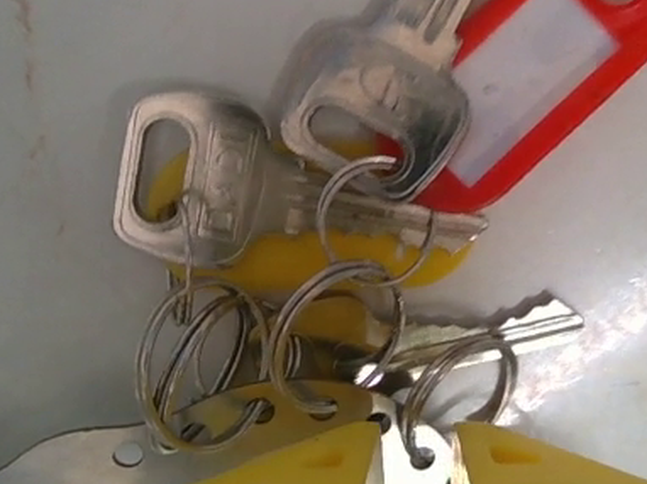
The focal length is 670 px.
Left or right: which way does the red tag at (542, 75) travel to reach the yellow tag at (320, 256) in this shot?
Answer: left
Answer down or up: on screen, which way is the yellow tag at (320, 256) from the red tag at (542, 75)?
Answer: down
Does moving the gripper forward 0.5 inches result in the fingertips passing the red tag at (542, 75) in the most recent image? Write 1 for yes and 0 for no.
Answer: 0
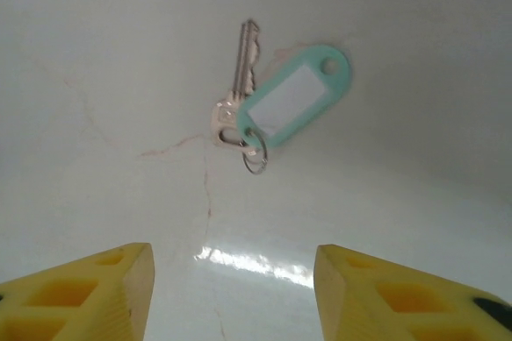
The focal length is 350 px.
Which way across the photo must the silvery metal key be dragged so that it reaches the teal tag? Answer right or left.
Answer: right
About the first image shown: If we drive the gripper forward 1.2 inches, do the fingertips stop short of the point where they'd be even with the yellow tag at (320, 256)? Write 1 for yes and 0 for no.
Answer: 0
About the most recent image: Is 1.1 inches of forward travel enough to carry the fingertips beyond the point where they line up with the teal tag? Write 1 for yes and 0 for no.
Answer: 0
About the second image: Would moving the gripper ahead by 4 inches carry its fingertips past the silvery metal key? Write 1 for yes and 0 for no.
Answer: 1
